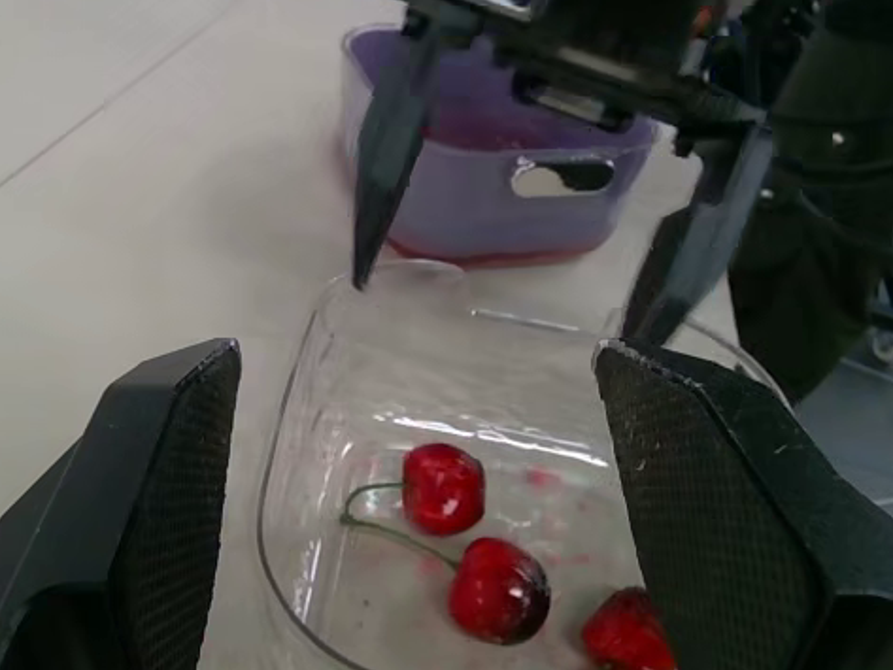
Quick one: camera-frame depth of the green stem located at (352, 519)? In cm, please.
Close to 26.5 cm.
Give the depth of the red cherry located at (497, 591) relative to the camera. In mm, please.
It's about 228 mm away.
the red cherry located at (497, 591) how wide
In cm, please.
Around 3.0 cm across.
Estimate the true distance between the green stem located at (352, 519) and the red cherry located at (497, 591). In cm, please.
I'd say 5.9 cm.
